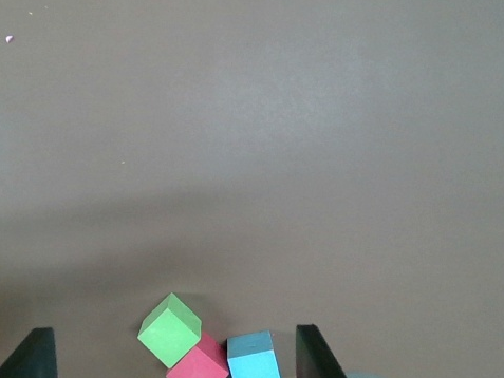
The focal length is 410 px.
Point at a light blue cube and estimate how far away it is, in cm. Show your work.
Location: (252, 360)
Edge pixels: (230, 370), (276, 360)
Apparent size = √((276 - 230)² + (370 - 360)²) = 47 px
True size ≈ 6.1 cm
Depth = focal length × true size / apparent size = 410 × 6.1 / 47 = 53.2 cm
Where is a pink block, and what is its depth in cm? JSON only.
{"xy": [200, 371], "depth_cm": 53.2}
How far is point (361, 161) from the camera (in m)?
0.556
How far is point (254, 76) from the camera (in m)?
0.551
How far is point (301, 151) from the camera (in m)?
0.558
